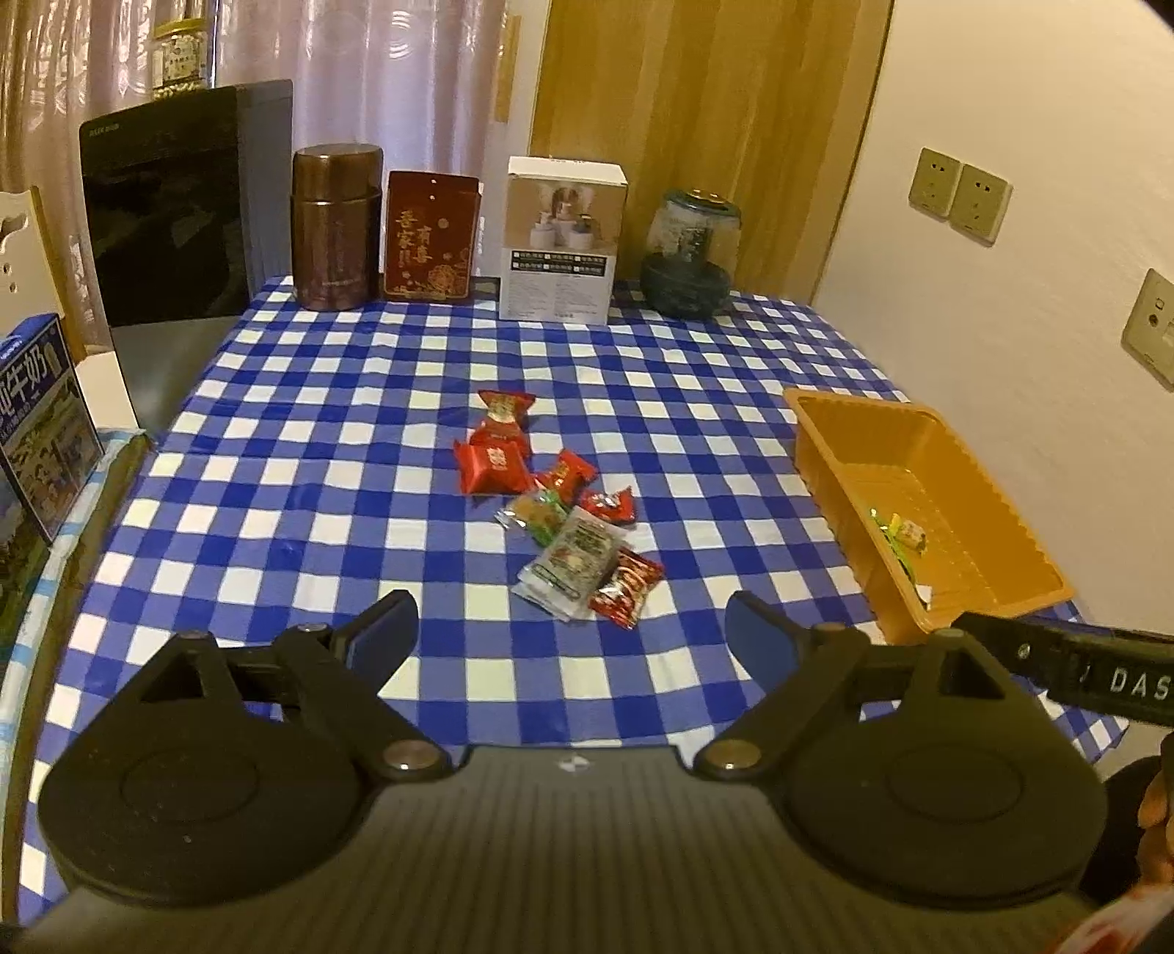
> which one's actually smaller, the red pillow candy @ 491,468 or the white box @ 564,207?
The red pillow candy
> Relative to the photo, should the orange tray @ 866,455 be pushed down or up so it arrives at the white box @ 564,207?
Up
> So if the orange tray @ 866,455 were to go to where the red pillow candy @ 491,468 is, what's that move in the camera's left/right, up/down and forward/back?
36.1 cm to the left, 1.2 cm down, 10.5 cm back
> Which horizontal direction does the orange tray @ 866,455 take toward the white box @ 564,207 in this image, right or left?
Left
